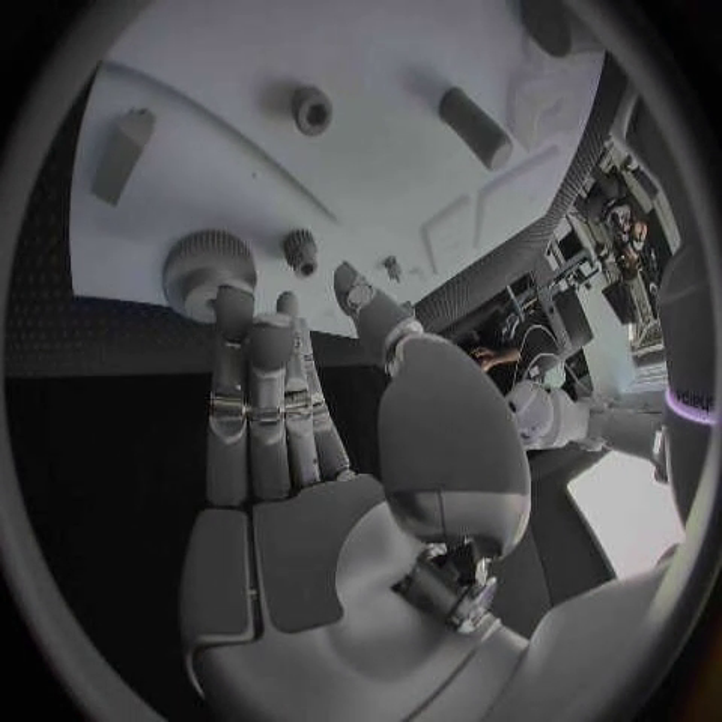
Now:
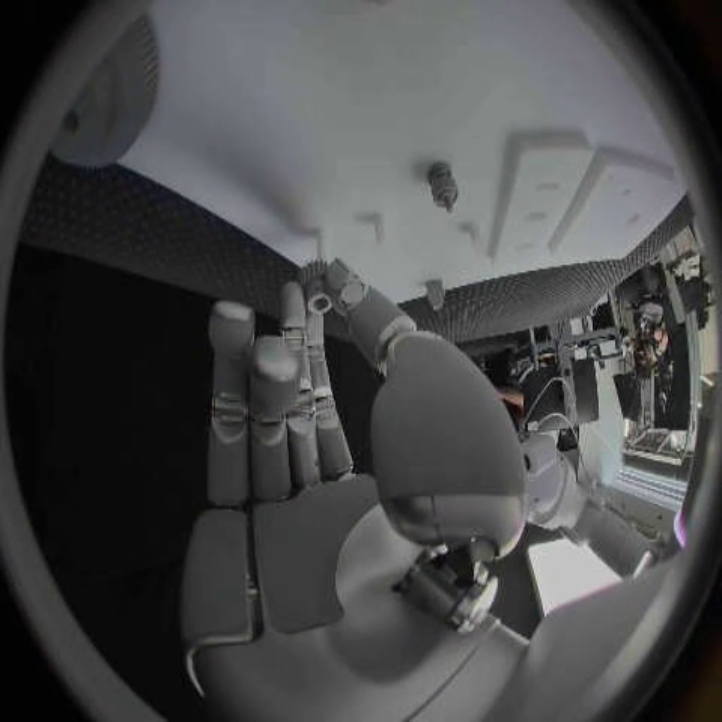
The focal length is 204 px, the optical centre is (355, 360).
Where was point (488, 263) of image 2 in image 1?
[437, 277]
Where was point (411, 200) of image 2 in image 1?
[377, 277]
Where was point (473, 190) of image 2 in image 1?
[410, 255]
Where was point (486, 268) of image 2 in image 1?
[438, 280]
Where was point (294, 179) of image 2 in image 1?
[316, 294]
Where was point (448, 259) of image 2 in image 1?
[409, 288]
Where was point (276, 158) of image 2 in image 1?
[307, 289]
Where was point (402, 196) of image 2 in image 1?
[372, 277]
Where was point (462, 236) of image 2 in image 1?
[413, 275]
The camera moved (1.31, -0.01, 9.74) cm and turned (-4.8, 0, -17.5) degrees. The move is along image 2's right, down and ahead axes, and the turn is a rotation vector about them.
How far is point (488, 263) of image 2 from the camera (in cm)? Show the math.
Same point in image 1: (437, 277)
Lens distortion: too large to triangulate
Depth ≈ 17.7 cm
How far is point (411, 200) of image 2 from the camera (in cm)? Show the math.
Same point in image 1: (377, 277)
Lens distortion: too large to triangulate
Depth ≈ 10.7 cm
